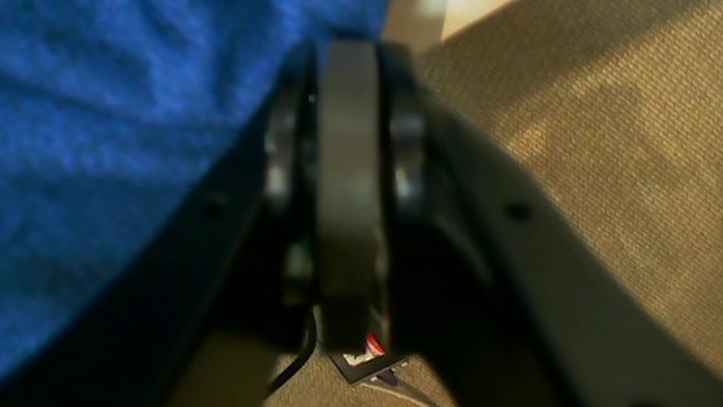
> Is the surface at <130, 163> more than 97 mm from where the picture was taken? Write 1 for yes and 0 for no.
1
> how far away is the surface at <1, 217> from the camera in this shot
approx. 144 mm
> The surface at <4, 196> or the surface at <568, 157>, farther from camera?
the surface at <568, 157>
